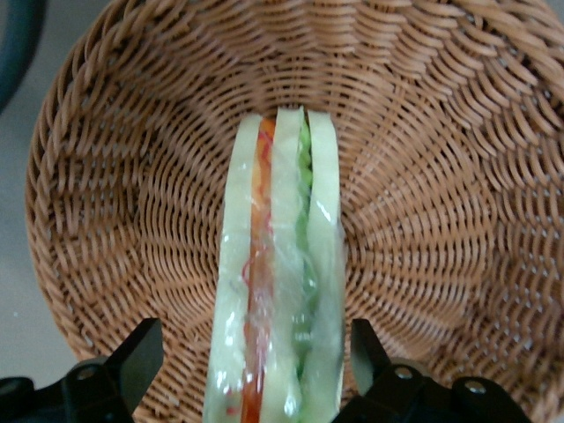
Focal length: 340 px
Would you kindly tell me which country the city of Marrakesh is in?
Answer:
Morocco
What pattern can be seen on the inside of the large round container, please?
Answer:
A woven pattern
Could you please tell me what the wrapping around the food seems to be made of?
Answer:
Clear plastic
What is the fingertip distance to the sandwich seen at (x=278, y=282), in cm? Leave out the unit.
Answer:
4.5
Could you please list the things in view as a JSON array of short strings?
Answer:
["wicker basket", "wrapped sandwich", "black gripper fingers", "grey surface", "dark curved object at the top left"]
